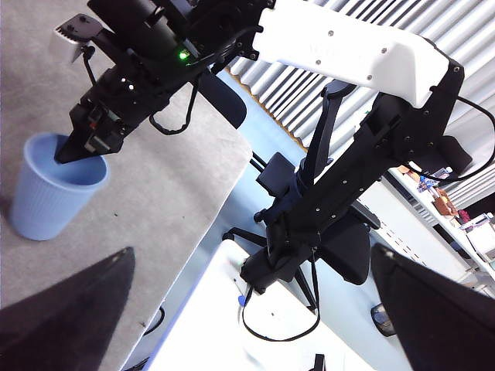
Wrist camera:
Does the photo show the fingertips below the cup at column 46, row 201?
yes
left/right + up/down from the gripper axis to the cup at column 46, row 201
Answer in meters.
0.210 meters to the left; 0.069 meters down
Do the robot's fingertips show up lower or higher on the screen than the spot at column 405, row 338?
higher
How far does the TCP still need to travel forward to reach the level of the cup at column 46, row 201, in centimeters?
21.6 centimeters
